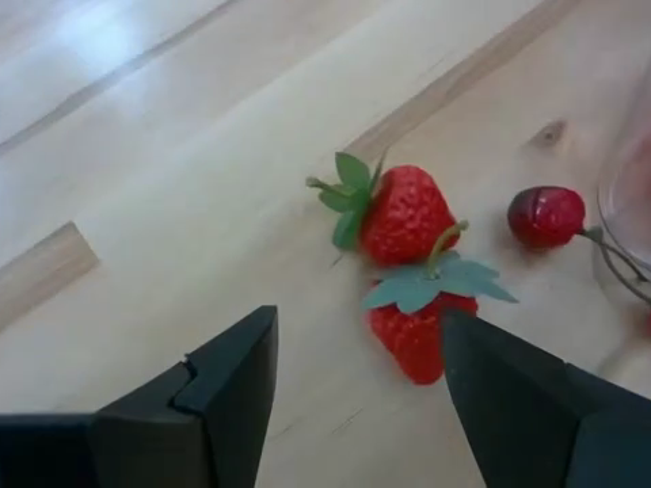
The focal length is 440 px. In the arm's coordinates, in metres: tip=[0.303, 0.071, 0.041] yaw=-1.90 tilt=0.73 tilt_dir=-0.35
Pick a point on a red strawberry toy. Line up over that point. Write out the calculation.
Red strawberry toy: at (395, 217)
Going straight down, the gripper lands at: (347, 350)
Gap right in the picture ≈ 0.014 m
Gap up in the picture ≈ 0.036 m
Picture right, in the arm's axes = (cos(yaw), sin(yaw)) = (cos(-1.90), sin(-1.90)) = (-0.323, -0.946)
Picture up, in the arm's axes = (-sin(yaw), cos(yaw)) = (0.946, -0.323)
Move = gap right × picture right + gap up × picture up = 0.014 × (-0.323, -0.946) + 0.036 × (0.946, -0.323) = (0.030, -0.025) m
Goal = tip + move = (0.303, 0.071) + (0.030, -0.025) = (0.333, 0.046) m
Length of the move = √(0.030² + (-0.025)²) = 0.039 m
Lined up before moving (within 0.02 m)? 0.039 ≥ 0.02, so no
